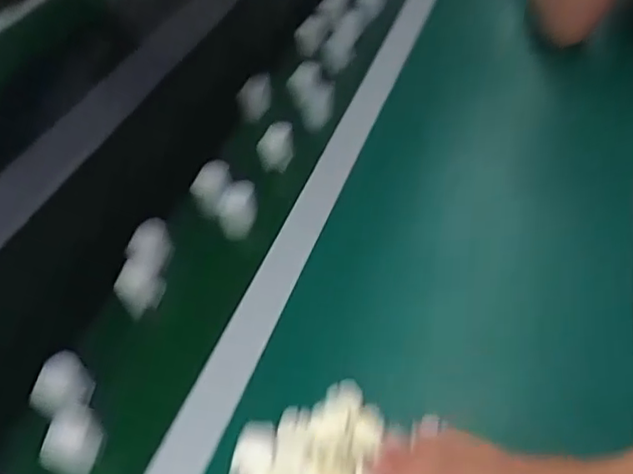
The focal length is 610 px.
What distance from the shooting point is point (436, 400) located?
1.154m

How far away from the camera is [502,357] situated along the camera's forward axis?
1.141 metres

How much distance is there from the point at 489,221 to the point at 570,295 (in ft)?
0.823

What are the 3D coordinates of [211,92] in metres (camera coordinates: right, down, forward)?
(-0.143, -0.197, 0.845)

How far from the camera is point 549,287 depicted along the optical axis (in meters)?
1.107

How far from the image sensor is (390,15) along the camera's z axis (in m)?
1.083

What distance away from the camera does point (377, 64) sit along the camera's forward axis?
2.910 feet

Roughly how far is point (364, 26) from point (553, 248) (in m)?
0.507

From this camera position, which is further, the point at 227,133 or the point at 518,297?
the point at 518,297

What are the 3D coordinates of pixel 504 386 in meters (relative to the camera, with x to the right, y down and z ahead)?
(0.359, 0.287, 1.156)

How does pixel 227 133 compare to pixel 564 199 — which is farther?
pixel 564 199

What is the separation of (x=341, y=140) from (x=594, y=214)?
0.480m

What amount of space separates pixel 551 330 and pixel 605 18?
0.571 m

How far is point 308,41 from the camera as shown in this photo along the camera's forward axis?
40.06 inches

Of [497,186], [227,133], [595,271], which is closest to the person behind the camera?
[227,133]

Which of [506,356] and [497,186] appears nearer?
[497,186]

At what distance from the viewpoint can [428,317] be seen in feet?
3.559

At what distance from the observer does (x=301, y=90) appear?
2.624ft

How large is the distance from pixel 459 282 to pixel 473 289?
3.5 cm

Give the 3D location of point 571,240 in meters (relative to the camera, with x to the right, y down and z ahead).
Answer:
(0.456, 0.006, 1.074)

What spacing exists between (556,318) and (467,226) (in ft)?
0.964

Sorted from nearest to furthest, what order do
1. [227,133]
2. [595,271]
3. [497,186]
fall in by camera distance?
[227,133] → [497,186] → [595,271]

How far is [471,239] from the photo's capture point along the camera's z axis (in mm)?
1026
